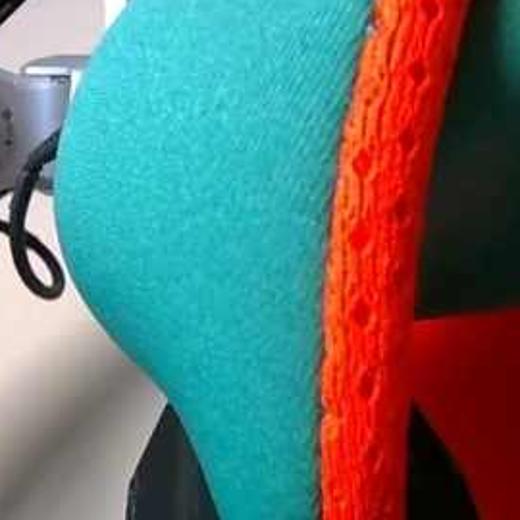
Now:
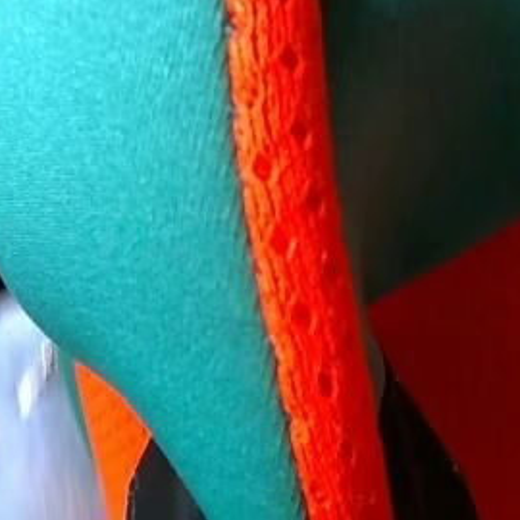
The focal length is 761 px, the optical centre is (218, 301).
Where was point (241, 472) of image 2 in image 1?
moved
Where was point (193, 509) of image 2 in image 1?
on the gripper
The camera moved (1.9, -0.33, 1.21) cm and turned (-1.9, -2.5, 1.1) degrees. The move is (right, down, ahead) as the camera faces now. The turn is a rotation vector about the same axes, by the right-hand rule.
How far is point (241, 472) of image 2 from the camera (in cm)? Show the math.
In image 1: it moved, so can't triangulate
Estimated depth ≈ 7.2 cm
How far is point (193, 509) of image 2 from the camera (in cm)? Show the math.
In image 1: it moves with the camera, so can't triangulate
Estimated depth ≈ 8.0 cm
